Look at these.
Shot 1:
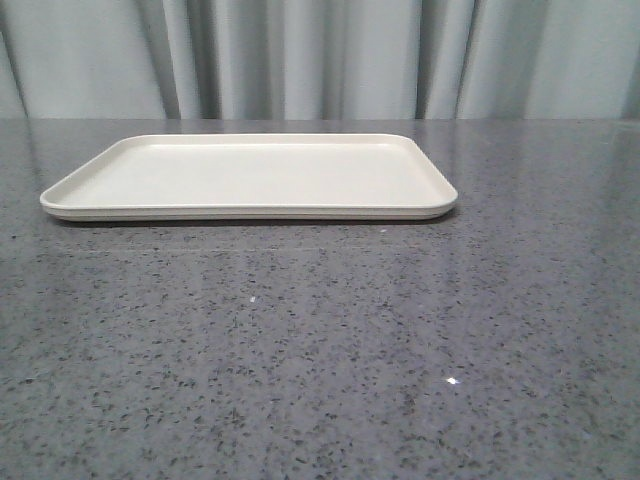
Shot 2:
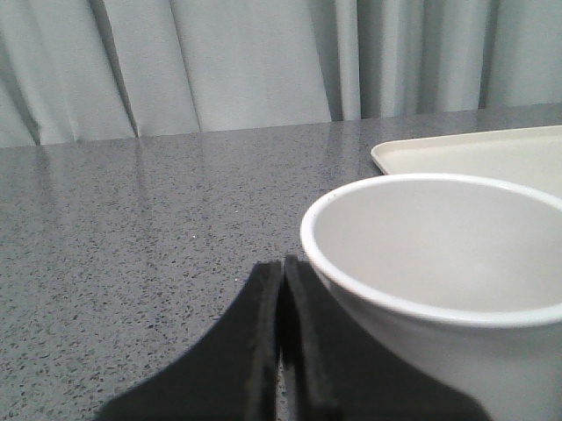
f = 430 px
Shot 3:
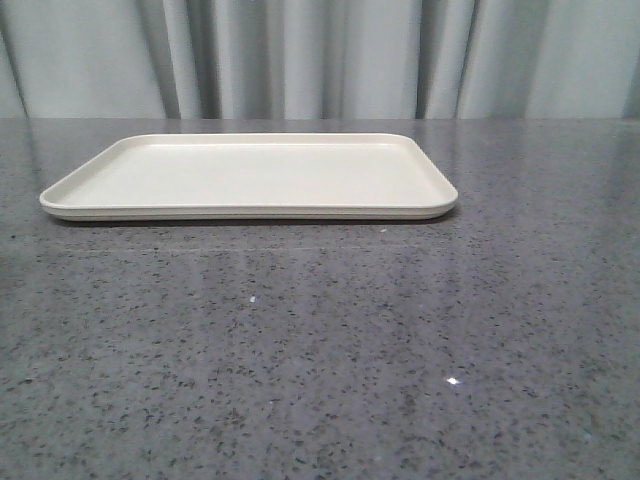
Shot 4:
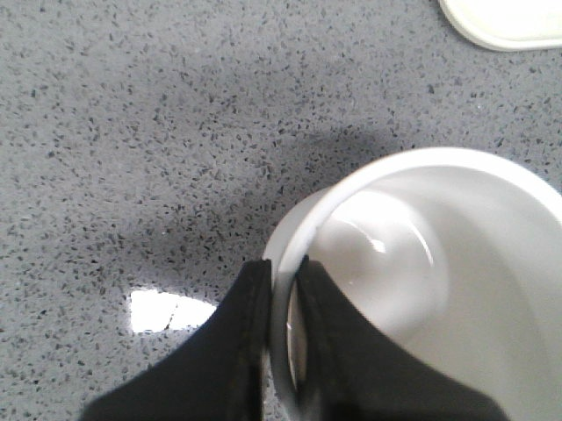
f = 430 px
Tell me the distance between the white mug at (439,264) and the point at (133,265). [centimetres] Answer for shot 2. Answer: 20 centimeters.
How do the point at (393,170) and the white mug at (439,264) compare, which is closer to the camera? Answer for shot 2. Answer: The white mug at (439,264).
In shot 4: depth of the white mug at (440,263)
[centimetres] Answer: 18 centimeters.
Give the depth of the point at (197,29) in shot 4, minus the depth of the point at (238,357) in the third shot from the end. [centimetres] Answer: 13 centimeters.
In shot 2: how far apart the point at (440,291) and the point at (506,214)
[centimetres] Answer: 4 centimeters.
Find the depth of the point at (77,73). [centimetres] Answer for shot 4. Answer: 20 centimeters.
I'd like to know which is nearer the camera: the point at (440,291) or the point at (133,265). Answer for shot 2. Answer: The point at (440,291).
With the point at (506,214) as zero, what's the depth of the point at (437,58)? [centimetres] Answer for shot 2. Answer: 45 centimeters.
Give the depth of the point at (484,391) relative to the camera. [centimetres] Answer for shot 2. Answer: 11 centimeters.
